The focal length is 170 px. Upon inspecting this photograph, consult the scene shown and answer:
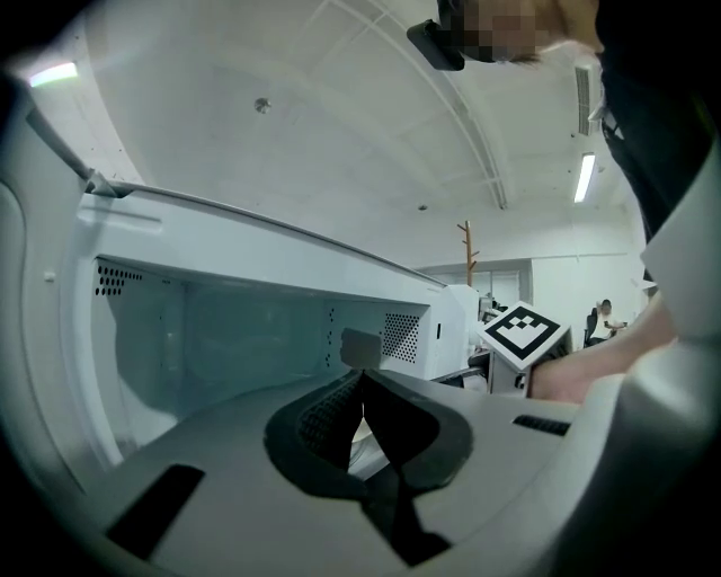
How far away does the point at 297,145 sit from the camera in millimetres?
2382

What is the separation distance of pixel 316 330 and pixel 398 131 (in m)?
3.12

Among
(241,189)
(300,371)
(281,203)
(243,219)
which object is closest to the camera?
(243,219)

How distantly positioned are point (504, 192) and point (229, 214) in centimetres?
443.0

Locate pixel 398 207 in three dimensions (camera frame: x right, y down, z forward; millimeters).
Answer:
(1002, -2136, 4196)

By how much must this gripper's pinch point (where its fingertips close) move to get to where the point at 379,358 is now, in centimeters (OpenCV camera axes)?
(2.2, 5.9, 15.0)

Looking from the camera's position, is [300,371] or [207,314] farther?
[300,371]

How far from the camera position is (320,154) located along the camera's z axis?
2.64 m

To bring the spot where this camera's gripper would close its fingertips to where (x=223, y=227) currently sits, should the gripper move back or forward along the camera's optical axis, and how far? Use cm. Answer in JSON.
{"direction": "back", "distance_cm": 4.0}

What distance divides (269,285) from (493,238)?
470.4 cm

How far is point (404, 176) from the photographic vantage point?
3.06 m

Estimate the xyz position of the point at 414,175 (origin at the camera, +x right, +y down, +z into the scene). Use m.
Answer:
(1.082, -2.290, 2.982)

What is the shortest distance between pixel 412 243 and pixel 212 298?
499.3 centimetres

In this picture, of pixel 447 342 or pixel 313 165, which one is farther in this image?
pixel 313 165

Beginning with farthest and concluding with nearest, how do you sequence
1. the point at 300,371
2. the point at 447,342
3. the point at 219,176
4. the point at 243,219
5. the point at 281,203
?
the point at 281,203, the point at 219,176, the point at 300,371, the point at 447,342, the point at 243,219

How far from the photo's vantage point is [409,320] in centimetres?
23.2

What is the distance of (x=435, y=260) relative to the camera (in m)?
4.34

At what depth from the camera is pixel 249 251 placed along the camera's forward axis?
0.263ft

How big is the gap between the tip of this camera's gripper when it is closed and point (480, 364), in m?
0.10

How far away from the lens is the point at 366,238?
18.932 feet

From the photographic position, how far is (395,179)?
319.6 centimetres

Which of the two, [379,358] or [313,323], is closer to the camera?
[379,358]

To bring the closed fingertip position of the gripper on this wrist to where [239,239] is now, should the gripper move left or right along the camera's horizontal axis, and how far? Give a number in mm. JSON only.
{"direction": "left", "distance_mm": 71}

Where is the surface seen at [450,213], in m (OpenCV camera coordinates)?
(2.395, -2.010, 4.031)

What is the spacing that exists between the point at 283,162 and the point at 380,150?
1884 millimetres

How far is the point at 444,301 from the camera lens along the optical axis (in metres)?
0.23

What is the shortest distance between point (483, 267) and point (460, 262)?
876mm
